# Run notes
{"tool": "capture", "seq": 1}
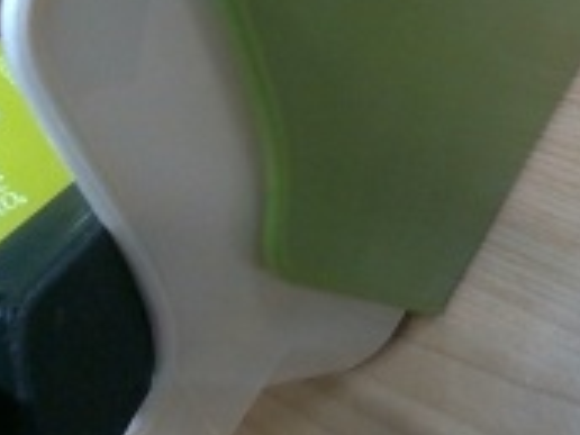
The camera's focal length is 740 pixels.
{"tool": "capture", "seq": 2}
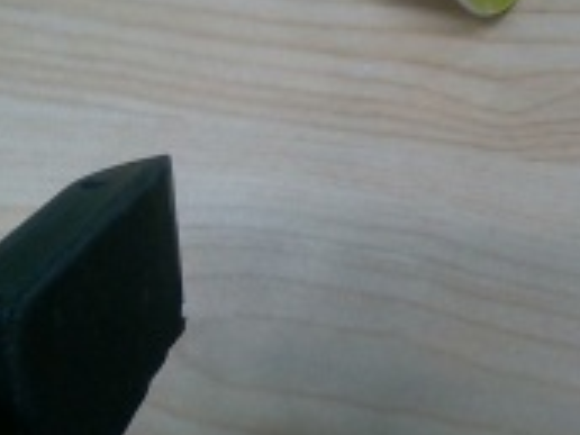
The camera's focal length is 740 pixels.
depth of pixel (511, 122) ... 13.5 cm
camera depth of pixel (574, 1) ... 14.8 cm
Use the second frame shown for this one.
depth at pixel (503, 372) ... 11.1 cm
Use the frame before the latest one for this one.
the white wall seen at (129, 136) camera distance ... 6.9 cm
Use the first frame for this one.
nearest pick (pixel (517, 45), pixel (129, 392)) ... Pixel (129, 392)
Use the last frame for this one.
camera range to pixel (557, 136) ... 13.1 cm
